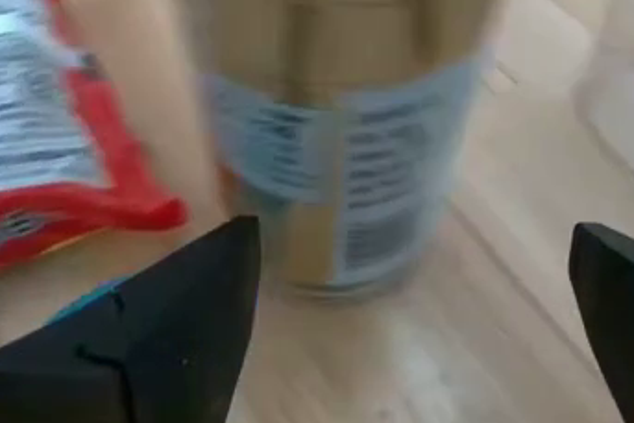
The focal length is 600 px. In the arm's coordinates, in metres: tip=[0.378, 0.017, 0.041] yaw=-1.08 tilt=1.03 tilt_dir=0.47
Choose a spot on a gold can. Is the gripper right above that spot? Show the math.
Gold can: at (346, 85)
Spot straight below the gripper: (396, 353)
Offset right in the picture ≈ -0.015 m
Offset up in the picture ≈ 0.009 m
Picture right, in the arm's axes = (cos(yaw), sin(yaw)) = (cos(-1.08), sin(-1.08)) = (0.471, -0.882)
Picture up, in the arm's axes = (-sin(yaw), cos(yaw)) = (0.882, 0.471)
Move = offset right × picture right + offset up × picture up = -0.015 × (0.471, -0.882) + 0.009 × (0.882, 0.471) = (0.001, 0.017) m
Goal = tip + move = (0.378, 0.017) + (0.001, 0.017) = (0.379, 0.034) m
Length of the move = √(0.001² + 0.017²) = 0.017 m
Lined up (within 0.02 m)? 0.017 < 0.02, so yes
